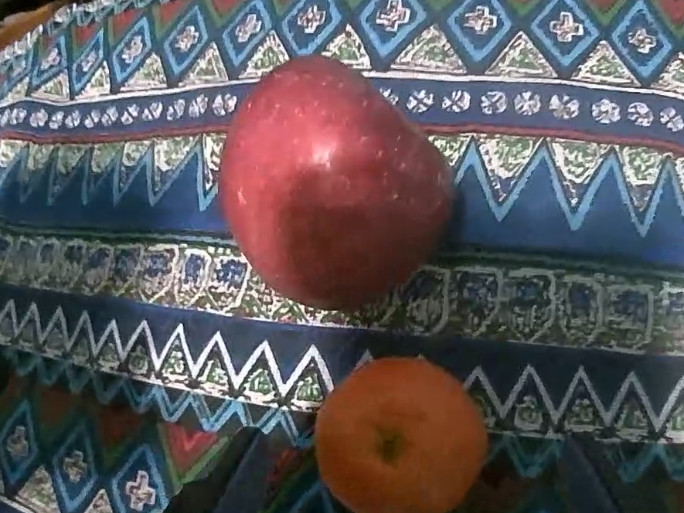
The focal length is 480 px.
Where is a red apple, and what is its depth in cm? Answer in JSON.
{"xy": [334, 191], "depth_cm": 10.6}
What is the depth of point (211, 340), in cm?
16.2
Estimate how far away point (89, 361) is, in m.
0.17
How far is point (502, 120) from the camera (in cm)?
16.8
